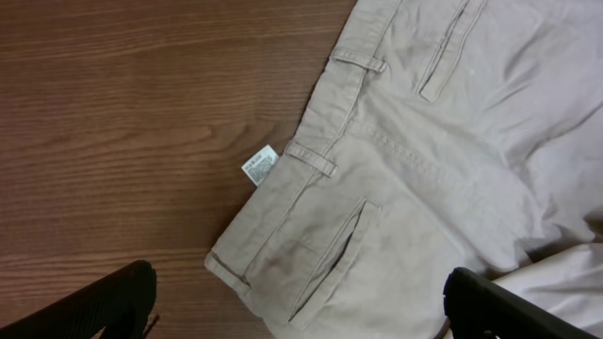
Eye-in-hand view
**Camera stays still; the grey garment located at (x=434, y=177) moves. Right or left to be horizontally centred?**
Left

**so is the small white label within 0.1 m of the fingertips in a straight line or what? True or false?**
False

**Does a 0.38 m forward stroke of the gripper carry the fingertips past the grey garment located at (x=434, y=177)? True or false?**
True

